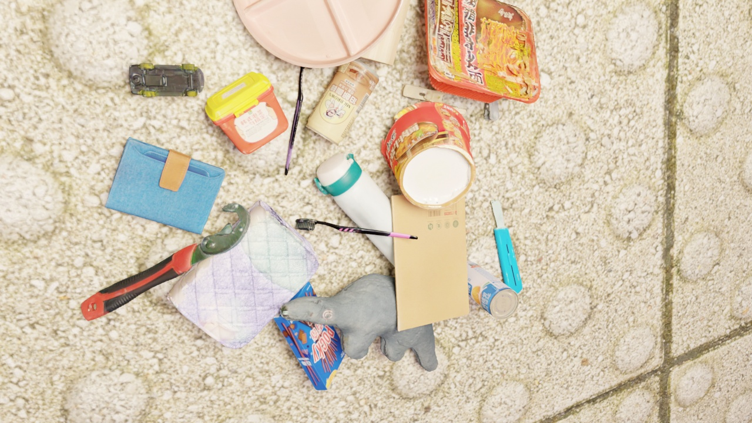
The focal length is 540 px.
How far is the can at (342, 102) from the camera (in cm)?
76.9
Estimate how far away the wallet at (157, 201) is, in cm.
73.3
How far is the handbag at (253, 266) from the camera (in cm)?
78.9
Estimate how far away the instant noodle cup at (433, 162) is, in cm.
79.2
